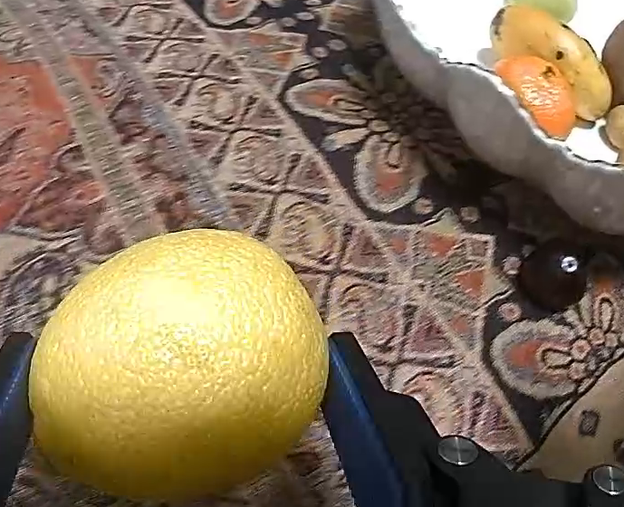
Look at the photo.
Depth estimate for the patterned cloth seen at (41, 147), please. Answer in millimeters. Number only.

221

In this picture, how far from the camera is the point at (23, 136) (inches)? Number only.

9

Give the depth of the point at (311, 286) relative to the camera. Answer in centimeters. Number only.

20

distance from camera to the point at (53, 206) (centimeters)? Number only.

20

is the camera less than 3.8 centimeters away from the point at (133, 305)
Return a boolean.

false

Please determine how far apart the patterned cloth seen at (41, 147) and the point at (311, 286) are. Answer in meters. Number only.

0.13

